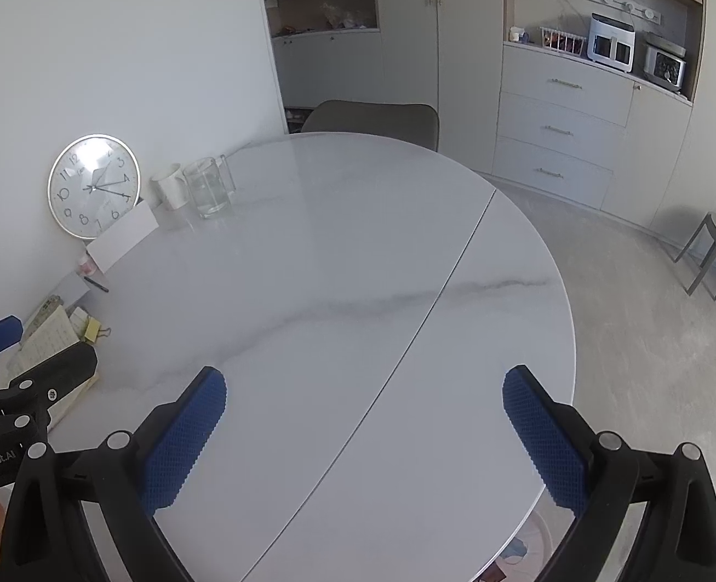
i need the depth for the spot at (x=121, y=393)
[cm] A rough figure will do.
About 44cm

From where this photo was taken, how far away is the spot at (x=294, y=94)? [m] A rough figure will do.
About 2.41m

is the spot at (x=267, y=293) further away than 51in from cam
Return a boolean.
False

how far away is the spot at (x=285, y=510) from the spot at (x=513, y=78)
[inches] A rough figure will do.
About 84in

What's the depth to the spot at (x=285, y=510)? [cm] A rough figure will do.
About 33cm

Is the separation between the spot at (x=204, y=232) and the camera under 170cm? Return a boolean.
True

